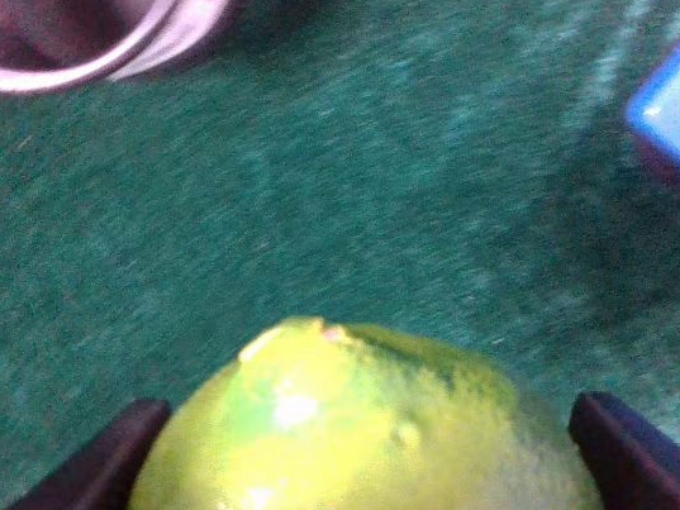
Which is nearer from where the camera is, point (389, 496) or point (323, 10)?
point (389, 496)

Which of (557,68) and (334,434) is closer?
(334,434)

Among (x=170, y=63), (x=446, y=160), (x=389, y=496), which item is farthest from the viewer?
(x=446, y=160)

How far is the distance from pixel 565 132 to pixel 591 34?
0.116 ft

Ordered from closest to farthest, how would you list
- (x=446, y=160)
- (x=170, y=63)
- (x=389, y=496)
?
(x=389, y=496), (x=170, y=63), (x=446, y=160)

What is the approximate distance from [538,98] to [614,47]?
0.031 metres

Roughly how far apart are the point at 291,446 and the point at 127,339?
240 millimetres

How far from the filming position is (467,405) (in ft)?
0.286

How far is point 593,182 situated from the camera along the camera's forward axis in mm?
291

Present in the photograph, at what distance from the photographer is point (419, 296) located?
0.302 m

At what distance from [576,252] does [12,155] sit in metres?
0.218

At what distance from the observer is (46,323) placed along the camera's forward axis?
307 mm

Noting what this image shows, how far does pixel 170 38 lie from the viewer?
24.0cm

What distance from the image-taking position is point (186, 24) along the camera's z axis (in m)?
0.236

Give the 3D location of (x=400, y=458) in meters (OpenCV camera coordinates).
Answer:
(0.006, 0.021, 0.081)

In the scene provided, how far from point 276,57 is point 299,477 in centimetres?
22.8

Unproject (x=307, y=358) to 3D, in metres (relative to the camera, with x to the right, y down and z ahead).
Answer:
(-0.004, 0.012, 0.089)

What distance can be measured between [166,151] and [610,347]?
7.41 inches

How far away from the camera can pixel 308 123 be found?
0.952ft

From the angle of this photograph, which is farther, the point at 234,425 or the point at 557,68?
the point at 557,68

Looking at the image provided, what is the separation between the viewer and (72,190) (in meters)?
0.296

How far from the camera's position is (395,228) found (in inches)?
11.69

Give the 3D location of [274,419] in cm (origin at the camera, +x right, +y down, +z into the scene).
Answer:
(-0.7, 1.8, 8.5)
